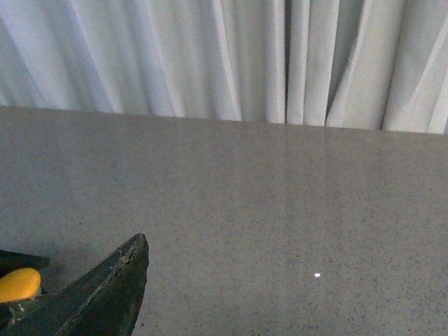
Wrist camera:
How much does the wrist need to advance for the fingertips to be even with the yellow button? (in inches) 5.0 inches
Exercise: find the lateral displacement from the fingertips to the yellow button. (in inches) 8.3 inches left
